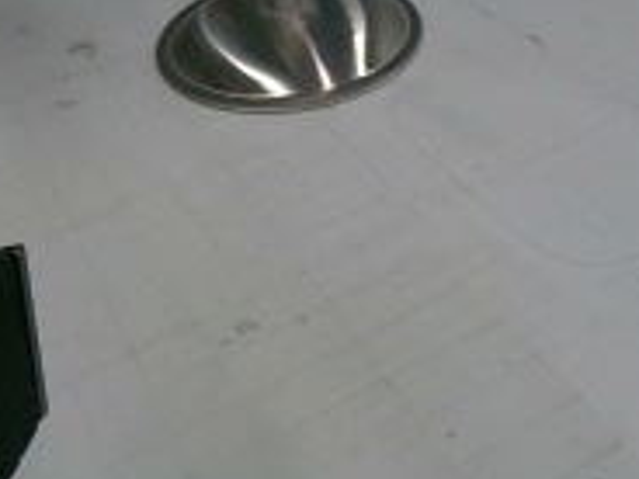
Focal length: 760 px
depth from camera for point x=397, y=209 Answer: ~31.3 cm
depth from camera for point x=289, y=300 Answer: ~28.3 cm
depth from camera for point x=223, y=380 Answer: ~26.0 cm
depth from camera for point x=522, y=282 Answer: ~28.0 cm
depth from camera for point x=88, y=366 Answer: ~26.9 cm
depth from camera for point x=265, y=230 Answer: ~31.1 cm
